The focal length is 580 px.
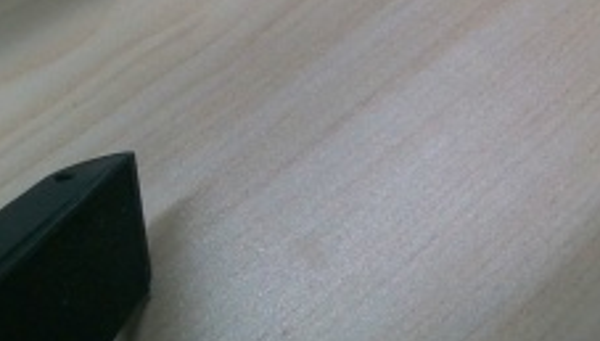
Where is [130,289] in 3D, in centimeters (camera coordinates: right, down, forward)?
(-2.7, 1.9, 9.7)

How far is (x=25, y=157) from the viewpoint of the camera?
14.1 centimetres

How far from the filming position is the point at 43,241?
75 mm

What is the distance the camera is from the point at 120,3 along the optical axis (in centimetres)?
15.5

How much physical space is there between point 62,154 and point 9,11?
0.05 metres

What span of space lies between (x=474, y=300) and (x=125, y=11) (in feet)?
0.37

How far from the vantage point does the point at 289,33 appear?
145 mm

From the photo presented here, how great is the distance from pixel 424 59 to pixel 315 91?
2.9 cm

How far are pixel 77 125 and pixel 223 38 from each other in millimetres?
40

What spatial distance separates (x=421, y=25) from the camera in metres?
0.14

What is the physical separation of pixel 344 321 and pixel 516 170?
52 millimetres

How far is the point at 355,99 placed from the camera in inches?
5.39

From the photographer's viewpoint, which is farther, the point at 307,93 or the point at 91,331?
the point at 307,93

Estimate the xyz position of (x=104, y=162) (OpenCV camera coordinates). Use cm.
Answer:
(-2.9, -0.1, 9.1)

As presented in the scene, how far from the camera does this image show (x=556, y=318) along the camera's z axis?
118 millimetres

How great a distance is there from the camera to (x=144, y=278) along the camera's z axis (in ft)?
0.33

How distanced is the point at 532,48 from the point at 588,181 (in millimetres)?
37

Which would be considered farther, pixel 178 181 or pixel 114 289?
pixel 178 181

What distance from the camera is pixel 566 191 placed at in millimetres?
127

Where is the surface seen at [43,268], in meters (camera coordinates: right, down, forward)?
(-0.031, 0.012, 0.075)

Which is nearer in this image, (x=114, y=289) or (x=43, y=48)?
(x=114, y=289)
